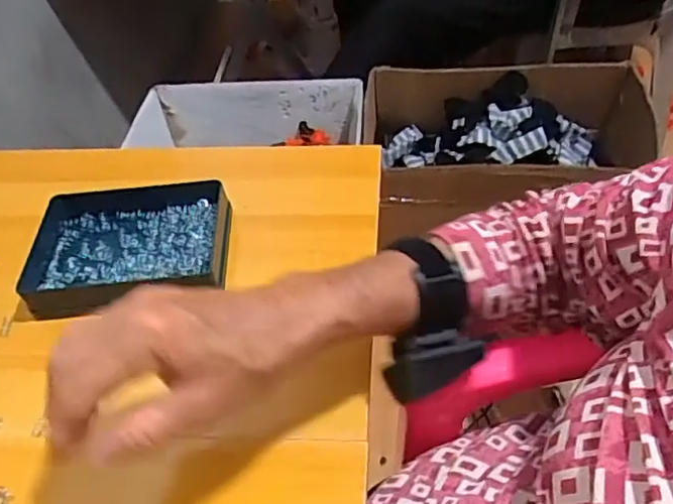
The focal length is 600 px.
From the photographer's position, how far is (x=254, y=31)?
5.015 ft

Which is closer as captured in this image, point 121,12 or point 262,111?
point 262,111

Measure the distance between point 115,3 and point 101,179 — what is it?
93.0 centimetres

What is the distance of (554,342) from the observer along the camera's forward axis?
412 mm

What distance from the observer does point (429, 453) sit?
17.30 inches

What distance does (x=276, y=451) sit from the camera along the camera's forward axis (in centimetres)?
37.7

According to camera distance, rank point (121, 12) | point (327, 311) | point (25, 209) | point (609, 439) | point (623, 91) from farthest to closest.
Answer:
point (121, 12) → point (623, 91) → point (25, 209) → point (327, 311) → point (609, 439)

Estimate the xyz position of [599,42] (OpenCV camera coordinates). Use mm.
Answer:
(487, -387, 1080)

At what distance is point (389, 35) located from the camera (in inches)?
40.82

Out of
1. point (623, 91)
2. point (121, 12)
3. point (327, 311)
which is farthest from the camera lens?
point (121, 12)

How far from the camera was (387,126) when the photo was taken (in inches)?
44.85

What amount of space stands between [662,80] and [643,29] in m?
0.128

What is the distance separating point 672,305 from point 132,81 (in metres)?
1.605

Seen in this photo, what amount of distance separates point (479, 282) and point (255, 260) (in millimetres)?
208

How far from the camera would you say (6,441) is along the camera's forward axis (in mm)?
406

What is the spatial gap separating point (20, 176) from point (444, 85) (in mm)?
721

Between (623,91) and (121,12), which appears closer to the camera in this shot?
(623,91)

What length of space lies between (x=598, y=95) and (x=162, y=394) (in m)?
1.011

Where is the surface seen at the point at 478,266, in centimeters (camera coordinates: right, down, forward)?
(8.8, 0.9, 36.5)

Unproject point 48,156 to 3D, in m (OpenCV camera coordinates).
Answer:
(-0.280, -0.093, 0.600)

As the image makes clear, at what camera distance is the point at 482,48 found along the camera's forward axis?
1.078 m

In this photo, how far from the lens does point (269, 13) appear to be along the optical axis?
143.6cm

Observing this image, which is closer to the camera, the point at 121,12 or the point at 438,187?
the point at 438,187
